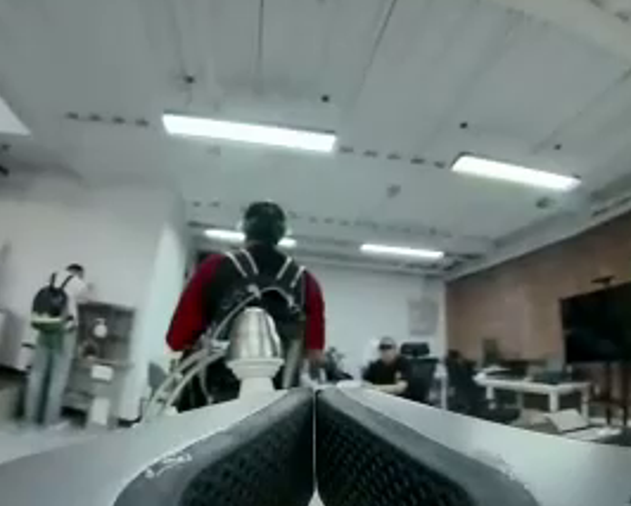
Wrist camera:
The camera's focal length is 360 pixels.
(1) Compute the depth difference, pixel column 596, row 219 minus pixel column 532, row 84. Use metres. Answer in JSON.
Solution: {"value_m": 1.44}
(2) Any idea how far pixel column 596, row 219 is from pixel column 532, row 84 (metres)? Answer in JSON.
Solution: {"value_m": 2.42}
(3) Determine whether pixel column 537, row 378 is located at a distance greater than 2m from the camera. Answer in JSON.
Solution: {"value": true}
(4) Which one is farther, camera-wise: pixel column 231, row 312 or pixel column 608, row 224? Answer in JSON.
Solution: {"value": "pixel column 608, row 224"}
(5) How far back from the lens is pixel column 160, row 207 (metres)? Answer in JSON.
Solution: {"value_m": 4.12}
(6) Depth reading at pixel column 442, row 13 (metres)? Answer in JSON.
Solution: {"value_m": 1.73}
